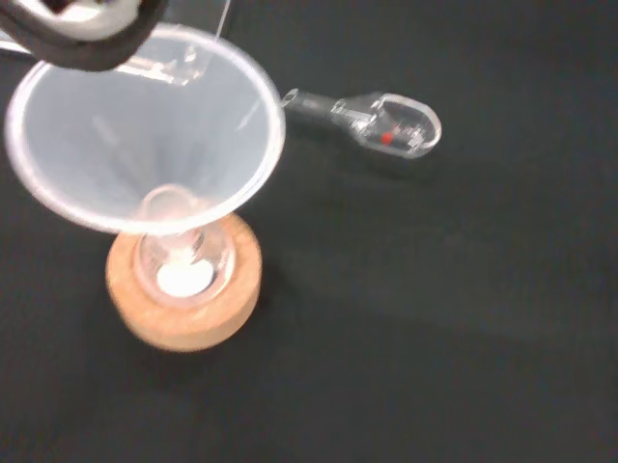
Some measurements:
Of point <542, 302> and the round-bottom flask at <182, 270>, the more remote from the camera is point <542, 302>.
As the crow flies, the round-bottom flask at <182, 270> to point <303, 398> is 9 centimetres.
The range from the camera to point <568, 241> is 38 centimetres.
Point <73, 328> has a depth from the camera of 32 centimetres.
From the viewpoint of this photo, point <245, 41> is 42 centimetres away.
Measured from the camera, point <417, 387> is 32 centimetres away.
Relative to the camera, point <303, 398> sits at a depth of 31 centimetres.
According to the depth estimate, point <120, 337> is 32 centimetres from the camera.
